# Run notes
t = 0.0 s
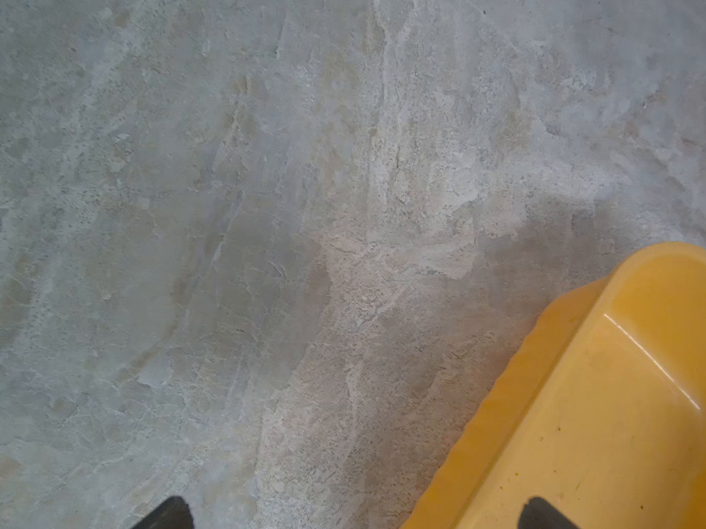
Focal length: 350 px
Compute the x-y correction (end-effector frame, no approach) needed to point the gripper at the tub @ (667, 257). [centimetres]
right by 15.4, up by 3.4

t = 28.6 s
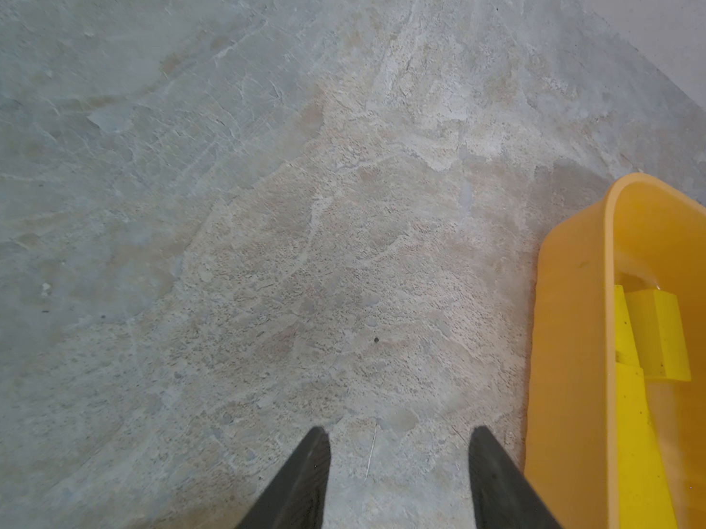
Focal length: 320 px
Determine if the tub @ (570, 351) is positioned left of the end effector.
No.

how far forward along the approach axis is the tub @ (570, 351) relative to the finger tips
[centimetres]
7.2

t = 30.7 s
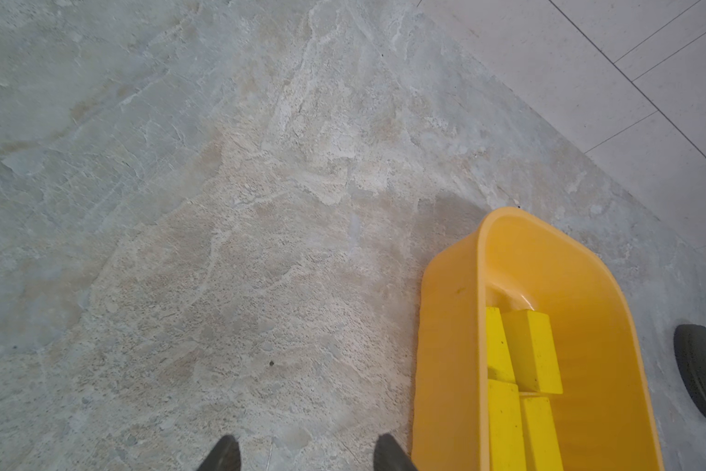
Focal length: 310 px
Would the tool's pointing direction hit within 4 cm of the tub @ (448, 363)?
No.

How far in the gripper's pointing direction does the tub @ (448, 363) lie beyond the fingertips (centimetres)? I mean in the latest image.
7.9

